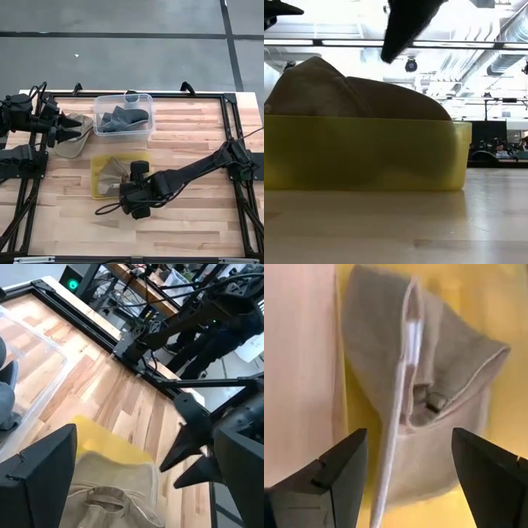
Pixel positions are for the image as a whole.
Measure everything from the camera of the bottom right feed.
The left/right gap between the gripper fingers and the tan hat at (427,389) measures 26 millimetres right.
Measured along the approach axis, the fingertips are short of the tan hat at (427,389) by 129 millimetres.
